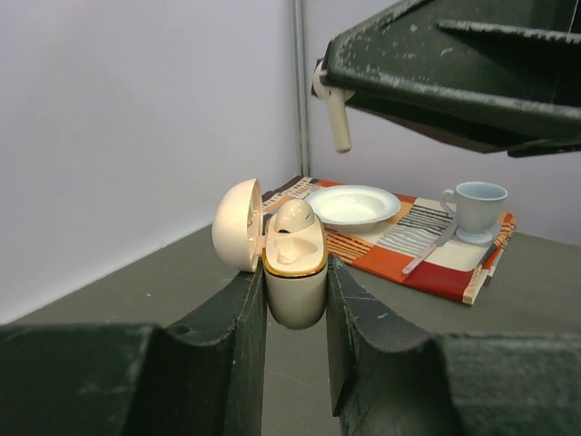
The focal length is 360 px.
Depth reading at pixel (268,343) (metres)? about 0.475 m
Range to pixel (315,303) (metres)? about 0.118 m
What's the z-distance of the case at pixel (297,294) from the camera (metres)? about 0.114 m
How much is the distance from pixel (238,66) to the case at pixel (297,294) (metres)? about 0.791 m
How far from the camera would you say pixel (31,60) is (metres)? about 0.512 m
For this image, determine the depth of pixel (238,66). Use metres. about 0.802 m
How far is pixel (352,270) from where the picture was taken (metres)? about 0.614 m
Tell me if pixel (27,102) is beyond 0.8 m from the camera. no
